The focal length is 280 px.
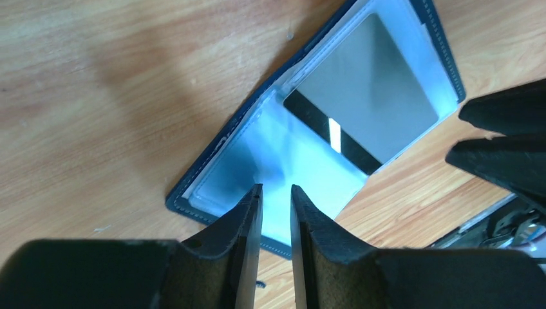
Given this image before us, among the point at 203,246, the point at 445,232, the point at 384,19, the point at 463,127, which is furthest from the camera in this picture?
the point at 445,232

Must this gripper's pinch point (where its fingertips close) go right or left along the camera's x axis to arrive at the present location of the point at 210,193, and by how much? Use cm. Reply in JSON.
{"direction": "left", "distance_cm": 3.3}

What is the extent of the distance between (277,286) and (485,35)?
0.23 m

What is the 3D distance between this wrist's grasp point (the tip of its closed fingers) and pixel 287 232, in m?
0.04

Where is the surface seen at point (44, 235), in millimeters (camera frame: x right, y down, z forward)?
(-104, 35, 122)

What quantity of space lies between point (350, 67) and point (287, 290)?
17.9 centimetres

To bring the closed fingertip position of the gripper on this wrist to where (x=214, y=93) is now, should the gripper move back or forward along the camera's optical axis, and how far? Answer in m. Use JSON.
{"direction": "back", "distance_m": 0.026}

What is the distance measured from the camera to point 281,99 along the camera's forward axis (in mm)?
127

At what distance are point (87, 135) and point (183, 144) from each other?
38 millimetres

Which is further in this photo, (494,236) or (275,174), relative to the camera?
(494,236)

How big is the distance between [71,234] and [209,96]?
0.09 meters

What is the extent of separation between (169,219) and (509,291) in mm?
143

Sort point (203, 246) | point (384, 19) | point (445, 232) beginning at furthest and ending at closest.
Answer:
point (445, 232) → point (384, 19) → point (203, 246)

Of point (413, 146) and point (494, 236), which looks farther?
point (494, 236)

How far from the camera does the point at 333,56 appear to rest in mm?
121

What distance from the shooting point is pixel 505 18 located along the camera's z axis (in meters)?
0.17

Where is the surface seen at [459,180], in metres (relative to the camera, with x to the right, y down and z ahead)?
(0.166, 0.021, 0.253)

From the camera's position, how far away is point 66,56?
0.10 metres

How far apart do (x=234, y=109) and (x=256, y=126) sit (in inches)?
0.51

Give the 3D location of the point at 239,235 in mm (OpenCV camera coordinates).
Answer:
(-11, 23, 81)

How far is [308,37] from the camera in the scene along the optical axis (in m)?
0.13

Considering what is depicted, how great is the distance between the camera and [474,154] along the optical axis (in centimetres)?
10.8

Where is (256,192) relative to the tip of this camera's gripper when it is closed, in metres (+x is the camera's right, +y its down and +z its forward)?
(-0.009, -0.001, -0.020)

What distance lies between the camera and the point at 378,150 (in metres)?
0.16

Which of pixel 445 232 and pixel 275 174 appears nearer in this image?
pixel 275 174

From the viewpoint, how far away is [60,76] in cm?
9.8

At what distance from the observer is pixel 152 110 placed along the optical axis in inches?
4.56
